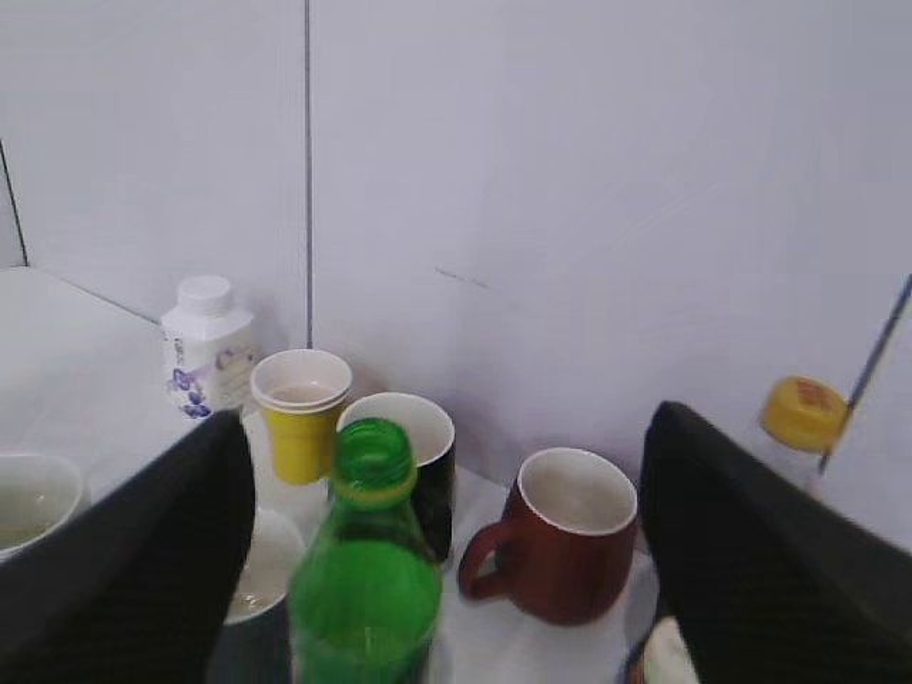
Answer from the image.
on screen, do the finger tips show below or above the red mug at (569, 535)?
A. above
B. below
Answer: A
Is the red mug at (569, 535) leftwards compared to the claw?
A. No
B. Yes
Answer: A
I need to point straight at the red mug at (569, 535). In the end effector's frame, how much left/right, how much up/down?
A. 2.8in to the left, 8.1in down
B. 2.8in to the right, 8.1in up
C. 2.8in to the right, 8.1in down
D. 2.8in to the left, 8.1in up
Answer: C
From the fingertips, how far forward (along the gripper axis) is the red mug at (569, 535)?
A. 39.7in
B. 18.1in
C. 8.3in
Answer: C
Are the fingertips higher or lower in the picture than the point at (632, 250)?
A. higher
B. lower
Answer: B
